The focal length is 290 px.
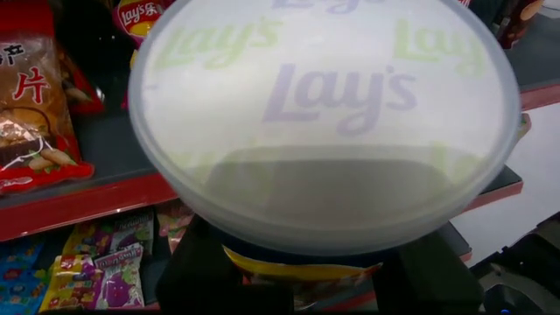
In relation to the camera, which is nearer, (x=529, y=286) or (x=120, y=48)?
(x=529, y=286)

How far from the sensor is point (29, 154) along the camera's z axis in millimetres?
329

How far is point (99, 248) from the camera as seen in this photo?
711 mm

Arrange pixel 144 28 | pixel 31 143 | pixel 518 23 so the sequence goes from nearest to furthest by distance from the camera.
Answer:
pixel 31 143 < pixel 144 28 < pixel 518 23

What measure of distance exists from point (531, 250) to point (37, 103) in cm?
67.9

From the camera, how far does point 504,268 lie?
0.402 metres

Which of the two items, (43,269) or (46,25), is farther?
(43,269)

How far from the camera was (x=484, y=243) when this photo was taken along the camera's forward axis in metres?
1.228

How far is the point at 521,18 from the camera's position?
58.2 centimetres

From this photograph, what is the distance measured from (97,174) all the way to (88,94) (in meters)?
0.181

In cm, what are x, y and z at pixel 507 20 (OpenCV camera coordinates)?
(48.4, -30.2, 60.5)

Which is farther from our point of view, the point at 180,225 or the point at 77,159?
the point at 180,225

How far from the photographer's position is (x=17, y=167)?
0.327 meters

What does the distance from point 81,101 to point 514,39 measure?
84.8cm

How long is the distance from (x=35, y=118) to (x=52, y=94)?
0.143 feet

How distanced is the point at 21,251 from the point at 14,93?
0.566m

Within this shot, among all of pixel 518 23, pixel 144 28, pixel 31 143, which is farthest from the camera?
pixel 518 23

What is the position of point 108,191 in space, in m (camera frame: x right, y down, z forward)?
(-0.207, 0.035, 0.342)

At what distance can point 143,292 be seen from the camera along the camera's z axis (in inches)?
25.43

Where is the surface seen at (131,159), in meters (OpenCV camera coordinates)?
(-0.192, -0.003, 0.369)

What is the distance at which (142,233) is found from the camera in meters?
0.743

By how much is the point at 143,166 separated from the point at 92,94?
20.3cm

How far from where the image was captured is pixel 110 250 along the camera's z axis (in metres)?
0.679
